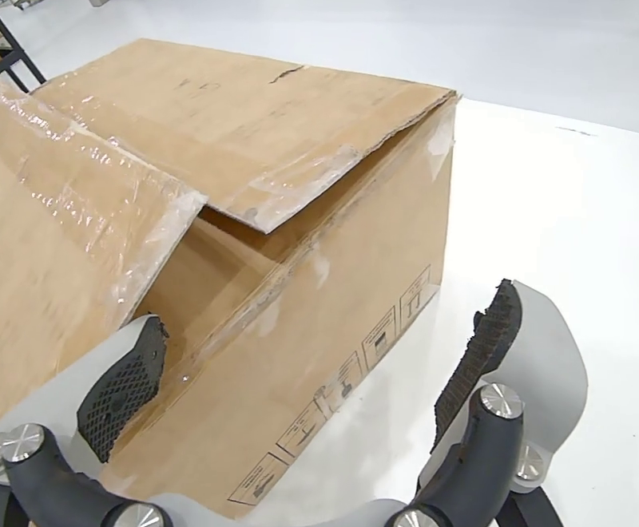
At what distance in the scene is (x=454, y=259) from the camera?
0.321m

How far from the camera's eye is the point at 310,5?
2317mm

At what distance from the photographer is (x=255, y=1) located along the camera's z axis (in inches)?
103.00

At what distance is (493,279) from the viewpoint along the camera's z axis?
0.301 meters

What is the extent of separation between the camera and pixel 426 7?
6.357 feet

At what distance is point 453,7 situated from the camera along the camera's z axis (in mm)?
1878

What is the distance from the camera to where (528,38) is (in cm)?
157.3
